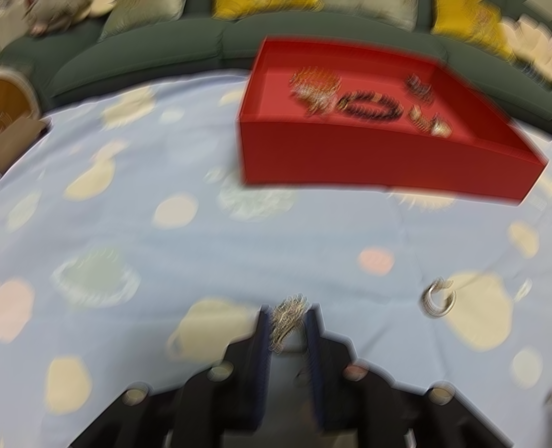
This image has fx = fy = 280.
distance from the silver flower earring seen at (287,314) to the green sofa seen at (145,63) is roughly 35.5 inches
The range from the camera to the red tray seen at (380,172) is 6.6 inches.
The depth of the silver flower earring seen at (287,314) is 4.9 inches.
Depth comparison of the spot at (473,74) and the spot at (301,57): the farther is the spot at (473,74).
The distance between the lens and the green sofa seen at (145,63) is 27.7 inches.
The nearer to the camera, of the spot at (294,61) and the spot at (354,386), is the spot at (354,386).
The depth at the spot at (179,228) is 6.3 inches.
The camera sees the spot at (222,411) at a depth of 2.5 inches.
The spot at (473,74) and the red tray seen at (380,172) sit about 34.5 inches from each other.
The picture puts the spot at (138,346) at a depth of 4.4 inches.
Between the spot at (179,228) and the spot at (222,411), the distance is 4.6 inches.
